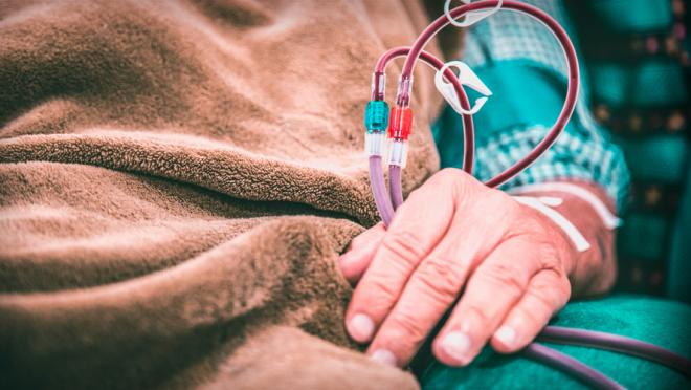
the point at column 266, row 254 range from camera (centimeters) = 20
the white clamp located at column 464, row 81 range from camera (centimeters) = 25
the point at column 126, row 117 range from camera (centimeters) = 28
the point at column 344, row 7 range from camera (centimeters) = 34
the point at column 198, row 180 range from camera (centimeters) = 25
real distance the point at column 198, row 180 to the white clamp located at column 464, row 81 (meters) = 0.14
